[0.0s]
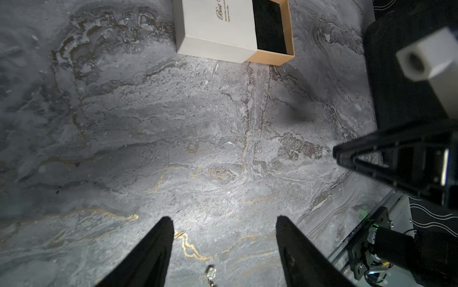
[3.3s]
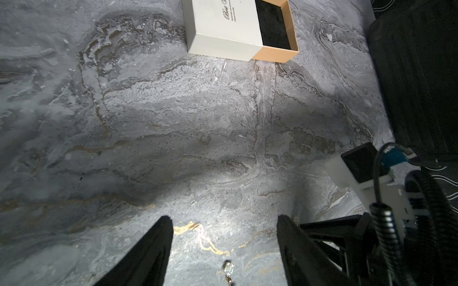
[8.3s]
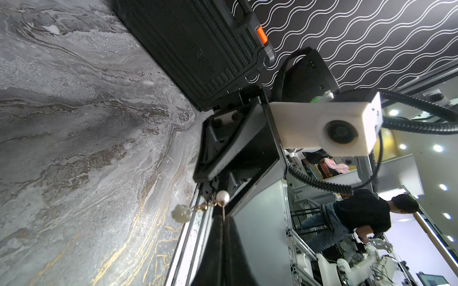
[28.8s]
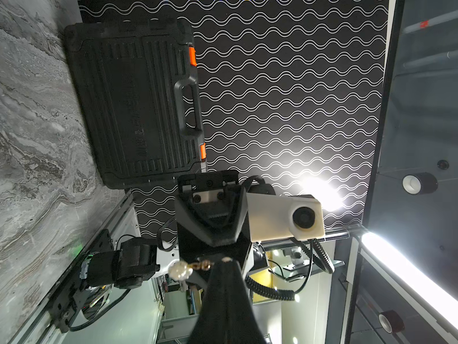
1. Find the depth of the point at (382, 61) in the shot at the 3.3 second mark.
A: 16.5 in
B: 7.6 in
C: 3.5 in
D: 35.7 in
A
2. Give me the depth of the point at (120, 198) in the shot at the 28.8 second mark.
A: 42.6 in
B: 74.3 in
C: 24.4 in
C
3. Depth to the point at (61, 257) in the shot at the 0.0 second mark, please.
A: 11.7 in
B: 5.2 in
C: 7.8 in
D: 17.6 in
B
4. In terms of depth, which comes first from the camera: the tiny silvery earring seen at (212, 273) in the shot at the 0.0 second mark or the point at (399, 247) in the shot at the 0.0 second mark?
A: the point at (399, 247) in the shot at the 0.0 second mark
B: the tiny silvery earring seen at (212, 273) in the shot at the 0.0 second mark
B
